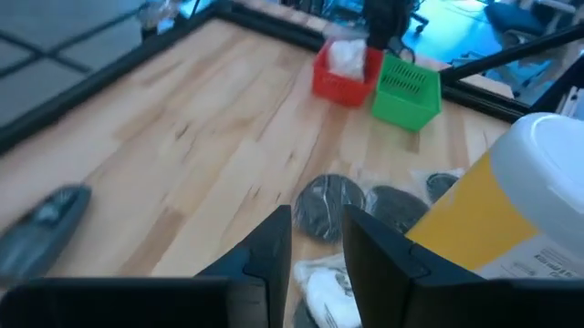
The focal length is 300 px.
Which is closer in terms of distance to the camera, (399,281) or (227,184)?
(399,281)

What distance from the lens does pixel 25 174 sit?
327mm

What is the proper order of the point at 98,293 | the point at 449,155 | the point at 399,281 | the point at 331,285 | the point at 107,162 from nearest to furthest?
the point at 98,293 < the point at 399,281 < the point at 331,285 < the point at 107,162 < the point at 449,155

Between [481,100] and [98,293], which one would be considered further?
[481,100]

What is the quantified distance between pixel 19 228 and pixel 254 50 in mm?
489

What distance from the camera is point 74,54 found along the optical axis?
73.91 inches

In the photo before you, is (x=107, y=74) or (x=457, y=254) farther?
(x=107, y=74)

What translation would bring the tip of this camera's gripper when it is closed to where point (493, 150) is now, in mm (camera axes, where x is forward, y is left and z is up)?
(91, -127, 30)

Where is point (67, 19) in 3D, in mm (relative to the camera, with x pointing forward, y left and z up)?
(2116, 1642, 1068)

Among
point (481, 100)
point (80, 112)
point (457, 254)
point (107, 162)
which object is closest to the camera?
point (457, 254)

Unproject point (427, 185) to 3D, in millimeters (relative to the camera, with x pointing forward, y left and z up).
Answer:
(440, -200, -28)

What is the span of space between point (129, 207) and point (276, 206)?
16.6 cm

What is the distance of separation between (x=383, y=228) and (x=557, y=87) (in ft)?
2.240

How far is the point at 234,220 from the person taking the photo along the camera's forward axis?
1.123 ft

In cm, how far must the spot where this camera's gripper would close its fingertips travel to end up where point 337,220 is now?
24.8

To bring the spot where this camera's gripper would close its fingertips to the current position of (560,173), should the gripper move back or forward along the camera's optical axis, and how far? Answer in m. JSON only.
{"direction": "forward", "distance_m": 0.050}

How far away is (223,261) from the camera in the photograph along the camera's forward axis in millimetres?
63

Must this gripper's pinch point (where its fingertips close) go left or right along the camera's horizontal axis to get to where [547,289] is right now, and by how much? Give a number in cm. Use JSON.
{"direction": "right", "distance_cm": 2.0}

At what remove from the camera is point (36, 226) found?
254mm

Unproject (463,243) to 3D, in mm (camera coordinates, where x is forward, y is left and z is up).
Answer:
(215, -124, -56)

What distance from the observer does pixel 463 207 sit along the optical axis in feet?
0.703

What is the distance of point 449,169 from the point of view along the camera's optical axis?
0.480m

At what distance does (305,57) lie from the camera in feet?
2.074

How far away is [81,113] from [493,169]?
1.566ft

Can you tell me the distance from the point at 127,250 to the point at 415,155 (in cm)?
42.8

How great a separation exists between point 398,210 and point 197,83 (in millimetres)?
377

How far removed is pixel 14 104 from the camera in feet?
4.963
